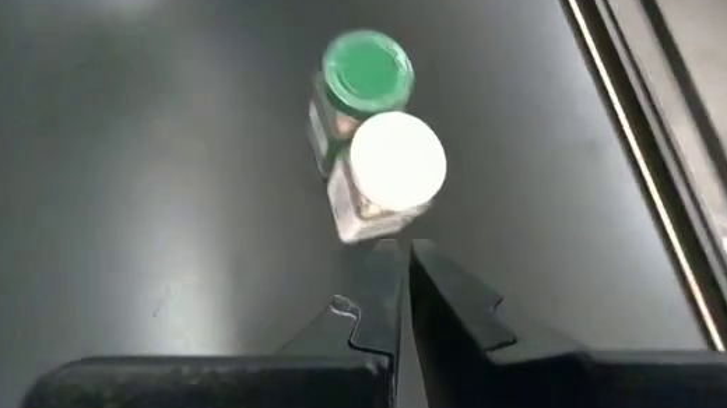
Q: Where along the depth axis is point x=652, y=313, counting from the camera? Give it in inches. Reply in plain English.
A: 13.3 in or so.
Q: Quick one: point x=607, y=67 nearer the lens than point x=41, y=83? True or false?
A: False
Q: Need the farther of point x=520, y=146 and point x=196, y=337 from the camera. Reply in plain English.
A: That would be point x=520, y=146.
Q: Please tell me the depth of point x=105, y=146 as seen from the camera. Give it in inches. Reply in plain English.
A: That's 11.8 in.
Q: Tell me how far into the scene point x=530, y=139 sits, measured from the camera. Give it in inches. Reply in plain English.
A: Point x=530, y=139 sits about 14.1 in away.
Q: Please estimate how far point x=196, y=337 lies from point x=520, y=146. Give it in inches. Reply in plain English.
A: Roughly 10.6 in.
